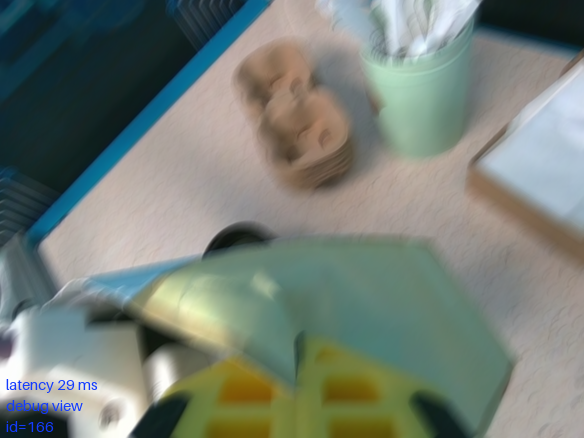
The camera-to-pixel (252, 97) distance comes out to 474 mm.
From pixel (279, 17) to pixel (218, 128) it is 262 mm.
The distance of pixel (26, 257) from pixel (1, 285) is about 65 mm.
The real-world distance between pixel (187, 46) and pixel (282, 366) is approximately 786 mm.
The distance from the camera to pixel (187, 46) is 722 mm.
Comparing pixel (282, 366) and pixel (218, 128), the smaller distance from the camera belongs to pixel (282, 366).
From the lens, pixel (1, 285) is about 643 mm away.
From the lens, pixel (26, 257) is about 648 mm away.
